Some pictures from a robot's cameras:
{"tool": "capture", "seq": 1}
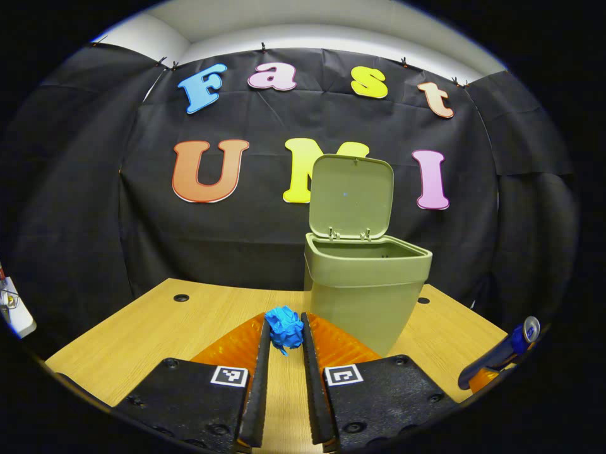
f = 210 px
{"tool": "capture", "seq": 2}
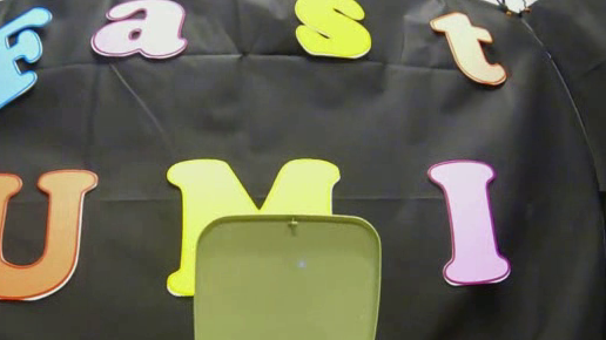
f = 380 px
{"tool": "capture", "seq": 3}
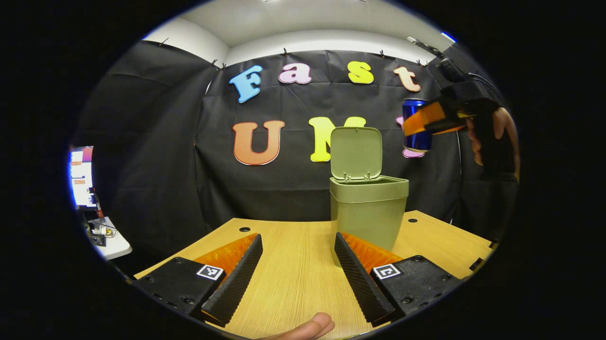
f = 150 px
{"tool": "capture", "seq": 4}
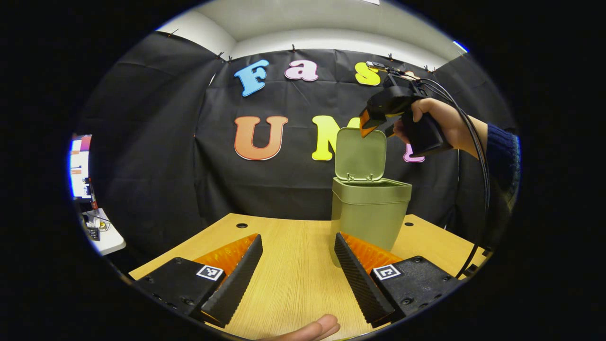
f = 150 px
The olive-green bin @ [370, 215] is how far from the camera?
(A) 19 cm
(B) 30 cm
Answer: B
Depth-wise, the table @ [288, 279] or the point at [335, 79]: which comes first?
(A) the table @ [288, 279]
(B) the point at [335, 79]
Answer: A
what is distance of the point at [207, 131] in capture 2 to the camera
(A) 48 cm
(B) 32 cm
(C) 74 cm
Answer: C
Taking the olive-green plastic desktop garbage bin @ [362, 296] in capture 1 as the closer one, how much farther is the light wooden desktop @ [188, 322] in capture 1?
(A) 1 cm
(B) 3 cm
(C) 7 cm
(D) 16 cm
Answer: D
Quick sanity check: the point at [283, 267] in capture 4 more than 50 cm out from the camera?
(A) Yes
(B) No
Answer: B
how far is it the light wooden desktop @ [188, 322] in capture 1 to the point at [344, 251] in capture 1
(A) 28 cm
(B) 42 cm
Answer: B
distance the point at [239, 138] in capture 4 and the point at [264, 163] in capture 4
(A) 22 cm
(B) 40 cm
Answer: A
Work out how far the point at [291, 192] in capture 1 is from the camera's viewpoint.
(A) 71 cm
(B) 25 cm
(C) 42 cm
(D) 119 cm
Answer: A
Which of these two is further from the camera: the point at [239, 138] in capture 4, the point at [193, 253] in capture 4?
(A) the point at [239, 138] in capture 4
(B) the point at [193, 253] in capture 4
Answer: A
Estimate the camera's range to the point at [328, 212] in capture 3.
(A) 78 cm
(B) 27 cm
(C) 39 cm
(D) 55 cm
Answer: A
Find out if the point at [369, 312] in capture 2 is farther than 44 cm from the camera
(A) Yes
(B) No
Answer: B
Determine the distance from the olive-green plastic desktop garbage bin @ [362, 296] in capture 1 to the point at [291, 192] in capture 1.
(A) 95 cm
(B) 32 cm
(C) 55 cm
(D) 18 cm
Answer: C
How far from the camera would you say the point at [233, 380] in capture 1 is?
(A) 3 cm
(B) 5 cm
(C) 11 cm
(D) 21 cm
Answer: B
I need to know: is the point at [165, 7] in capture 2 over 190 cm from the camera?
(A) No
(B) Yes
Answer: A
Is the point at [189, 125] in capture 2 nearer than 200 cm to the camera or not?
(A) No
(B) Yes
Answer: B
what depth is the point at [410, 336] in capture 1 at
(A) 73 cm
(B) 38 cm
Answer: B
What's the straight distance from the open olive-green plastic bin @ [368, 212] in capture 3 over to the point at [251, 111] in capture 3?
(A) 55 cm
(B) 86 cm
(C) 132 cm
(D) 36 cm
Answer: B
